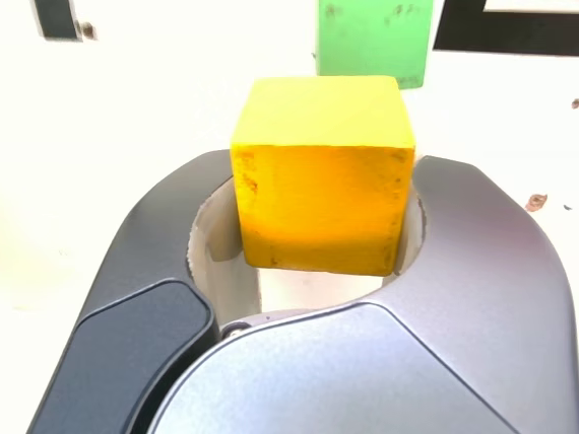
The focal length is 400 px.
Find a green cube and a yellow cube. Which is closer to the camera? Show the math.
Green cube: at (375, 32), depth ≈ 14.4 cm
Yellow cube: at (325, 209), depth ≈ 9.0 cm
Compare the depths: 9.0 < 14.4
Closer: yellow cube
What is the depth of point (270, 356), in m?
0.058
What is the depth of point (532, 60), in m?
0.181
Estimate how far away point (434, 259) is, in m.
0.070
